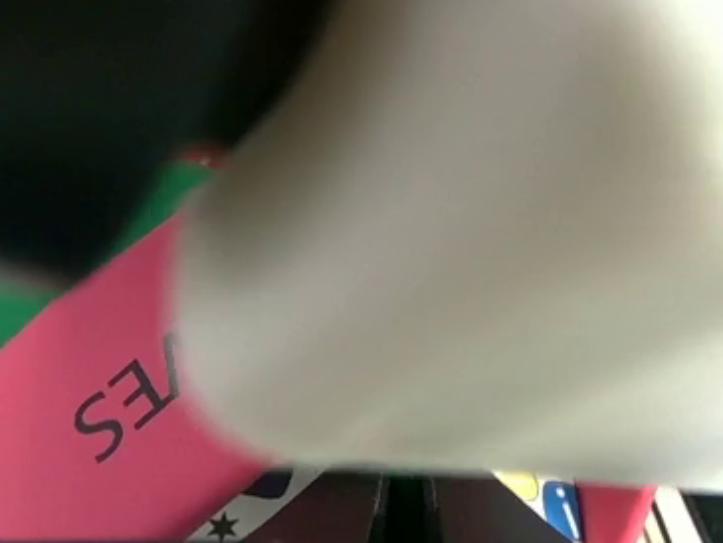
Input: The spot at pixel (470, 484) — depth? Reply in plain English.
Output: The depth of the spot at pixel (470, 484) is 99 mm.
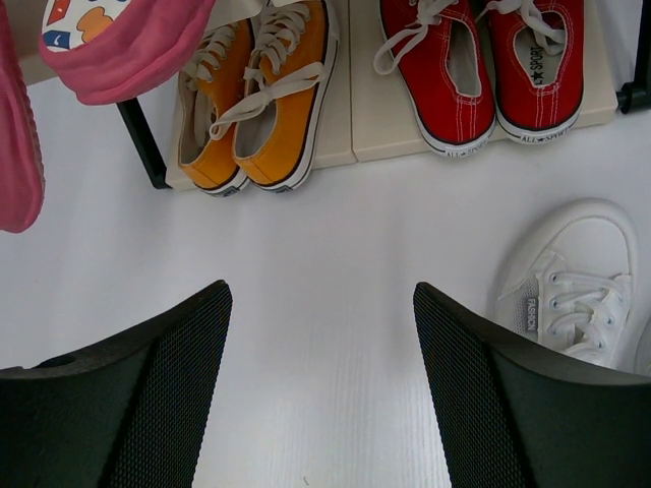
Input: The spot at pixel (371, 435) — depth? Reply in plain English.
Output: The depth of the spot at pixel (371, 435) is 354 mm.
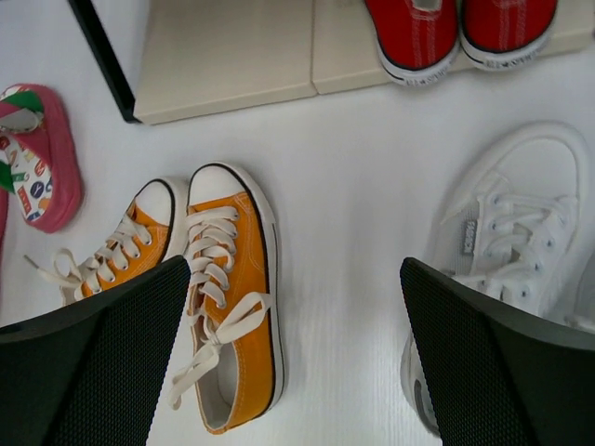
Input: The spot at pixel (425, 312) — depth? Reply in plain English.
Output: The depth of the spot at pixel (425, 312) is 124 mm.
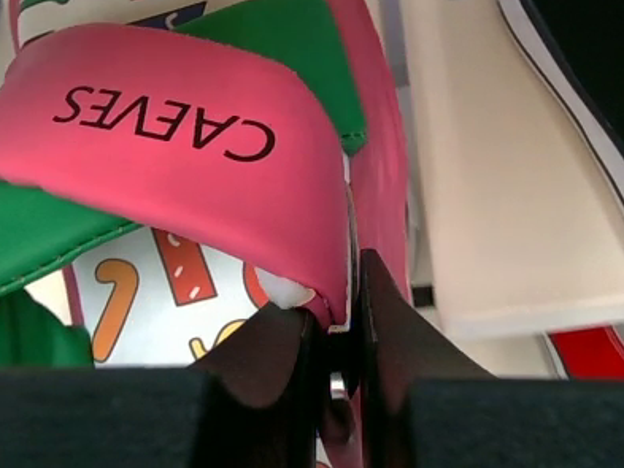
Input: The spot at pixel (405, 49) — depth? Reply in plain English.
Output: The depth of the spot at pixel (405, 49) is 284 mm.
